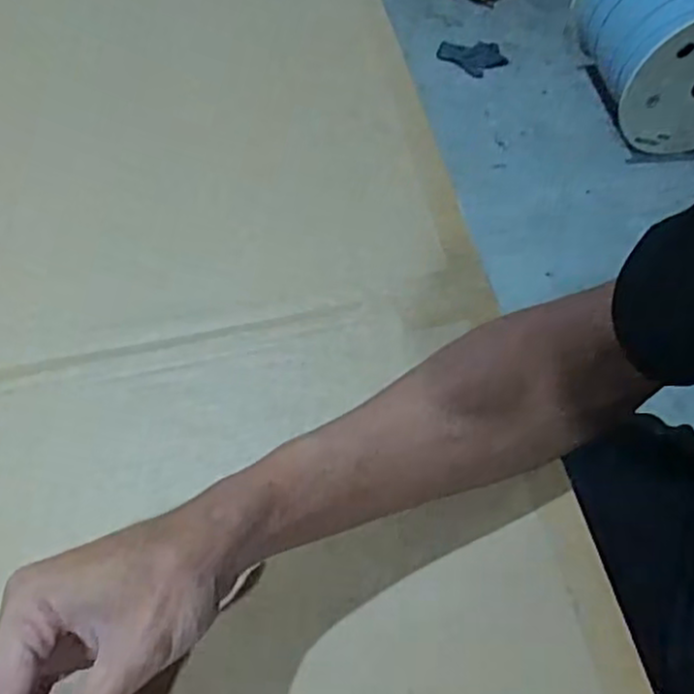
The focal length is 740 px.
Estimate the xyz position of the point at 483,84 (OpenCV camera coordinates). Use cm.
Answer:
(30.8, -59.2, 166.6)

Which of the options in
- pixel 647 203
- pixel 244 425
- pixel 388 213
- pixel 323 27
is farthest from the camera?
pixel 647 203

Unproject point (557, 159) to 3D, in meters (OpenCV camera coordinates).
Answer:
(0.455, -0.404, 1.581)

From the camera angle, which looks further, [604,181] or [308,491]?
[604,181]

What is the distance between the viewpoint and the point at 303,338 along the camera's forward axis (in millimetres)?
499

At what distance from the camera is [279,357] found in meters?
0.494

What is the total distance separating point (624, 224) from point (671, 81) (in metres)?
0.281

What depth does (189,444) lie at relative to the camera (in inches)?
18.47

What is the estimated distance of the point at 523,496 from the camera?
42.8cm

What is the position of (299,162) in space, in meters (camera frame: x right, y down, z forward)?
(-0.038, -0.146, 0.589)

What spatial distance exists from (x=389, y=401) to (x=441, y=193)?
9.01 inches

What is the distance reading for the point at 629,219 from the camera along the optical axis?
1.475 metres

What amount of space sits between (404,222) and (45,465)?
0.293 meters

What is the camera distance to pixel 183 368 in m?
0.491

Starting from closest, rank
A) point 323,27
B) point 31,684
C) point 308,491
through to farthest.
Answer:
point 31,684, point 308,491, point 323,27

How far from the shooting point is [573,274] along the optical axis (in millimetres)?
1404

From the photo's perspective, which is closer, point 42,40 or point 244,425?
point 244,425

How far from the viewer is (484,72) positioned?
5.541ft

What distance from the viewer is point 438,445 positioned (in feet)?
1.244

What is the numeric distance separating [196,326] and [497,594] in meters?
0.260

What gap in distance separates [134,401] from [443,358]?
205 mm

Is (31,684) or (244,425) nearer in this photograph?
(31,684)

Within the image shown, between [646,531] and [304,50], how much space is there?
1.605 ft
